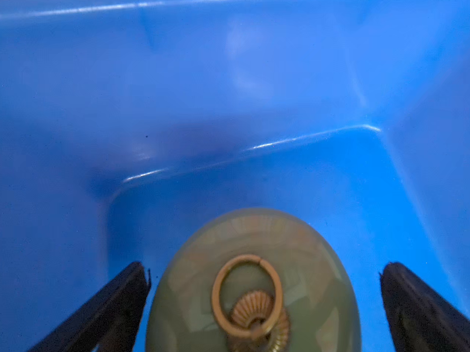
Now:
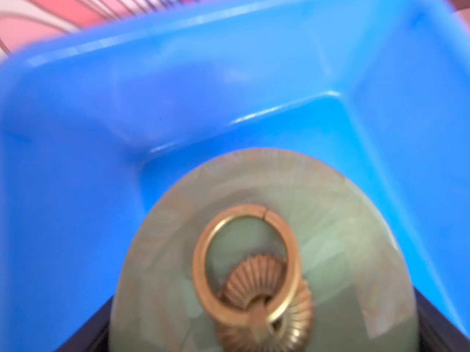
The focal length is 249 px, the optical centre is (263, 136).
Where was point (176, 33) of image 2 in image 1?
[178, 14]
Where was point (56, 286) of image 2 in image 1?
out of view
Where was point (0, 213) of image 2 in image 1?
out of view
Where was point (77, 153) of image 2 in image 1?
[6, 178]
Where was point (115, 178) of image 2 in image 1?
[70, 213]
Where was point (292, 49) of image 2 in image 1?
[335, 64]
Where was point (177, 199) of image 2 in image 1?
moved
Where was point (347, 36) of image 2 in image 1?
[406, 56]
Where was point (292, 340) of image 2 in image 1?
moved
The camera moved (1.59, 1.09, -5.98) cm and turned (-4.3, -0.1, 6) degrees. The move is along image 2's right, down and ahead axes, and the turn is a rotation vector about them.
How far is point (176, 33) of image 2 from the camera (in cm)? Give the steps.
In image 1: (178, 14)
Lens distortion: small, but non-square pixels can throw off triangulation
Depth by eye ≈ 15.9 cm
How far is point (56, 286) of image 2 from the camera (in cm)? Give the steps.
In image 1: out of view, so can't triangulate
Depth by eye ≈ 12.7 cm
